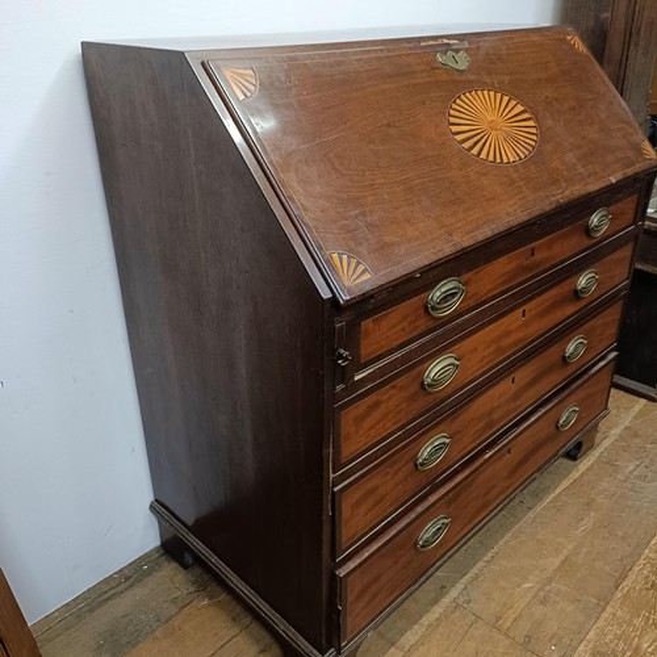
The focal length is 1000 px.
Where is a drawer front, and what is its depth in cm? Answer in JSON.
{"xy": [471, 356], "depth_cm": 203.7}
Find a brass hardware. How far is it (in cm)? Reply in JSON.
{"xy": [446, 297], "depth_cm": 187.5}
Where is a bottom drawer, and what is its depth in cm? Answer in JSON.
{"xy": [464, 503], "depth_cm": 225.4}
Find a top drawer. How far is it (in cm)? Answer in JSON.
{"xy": [486, 281], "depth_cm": 197.3}
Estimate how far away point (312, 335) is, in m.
1.715
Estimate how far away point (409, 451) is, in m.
1.992
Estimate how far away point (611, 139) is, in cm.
227.7
